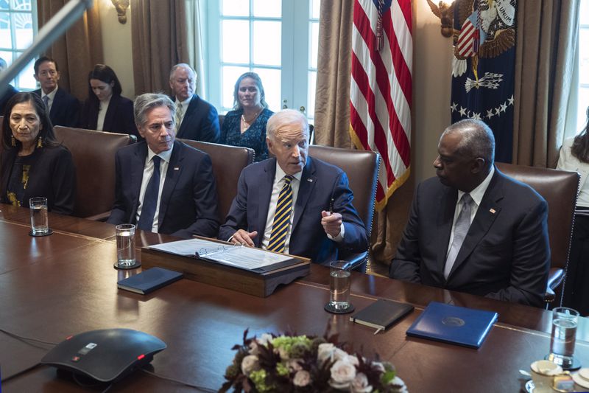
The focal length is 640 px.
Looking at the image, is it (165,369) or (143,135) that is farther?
(143,135)

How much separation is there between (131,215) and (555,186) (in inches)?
78.5

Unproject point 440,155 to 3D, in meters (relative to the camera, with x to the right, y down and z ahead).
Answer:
(0.55, -0.15, 2.39)

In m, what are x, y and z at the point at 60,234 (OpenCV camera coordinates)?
(-0.97, 0.16, 2.64)

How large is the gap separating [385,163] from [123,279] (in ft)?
8.55

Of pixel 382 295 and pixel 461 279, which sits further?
pixel 461 279

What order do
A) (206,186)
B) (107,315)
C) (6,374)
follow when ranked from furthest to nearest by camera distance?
(206,186)
(107,315)
(6,374)

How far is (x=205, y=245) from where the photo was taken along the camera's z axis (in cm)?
230

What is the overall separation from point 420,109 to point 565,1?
1.13 metres

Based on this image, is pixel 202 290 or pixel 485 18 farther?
pixel 485 18

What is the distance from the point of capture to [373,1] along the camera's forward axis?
13.6ft

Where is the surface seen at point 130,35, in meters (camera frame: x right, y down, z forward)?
(-1.44, -1.41, 5.62)

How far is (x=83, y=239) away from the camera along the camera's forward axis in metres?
2.58

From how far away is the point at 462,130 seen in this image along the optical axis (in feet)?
7.71

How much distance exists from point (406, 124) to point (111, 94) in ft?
8.50

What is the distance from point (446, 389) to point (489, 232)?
101 cm

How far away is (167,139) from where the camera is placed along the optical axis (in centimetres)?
317

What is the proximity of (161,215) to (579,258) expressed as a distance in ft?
7.27

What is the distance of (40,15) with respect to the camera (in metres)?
6.00

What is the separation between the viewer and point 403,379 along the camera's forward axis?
146 centimetres

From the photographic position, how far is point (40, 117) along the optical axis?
3.46 meters

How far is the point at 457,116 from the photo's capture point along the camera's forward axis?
4066 millimetres

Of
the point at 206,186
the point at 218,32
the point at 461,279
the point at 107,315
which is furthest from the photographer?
the point at 218,32
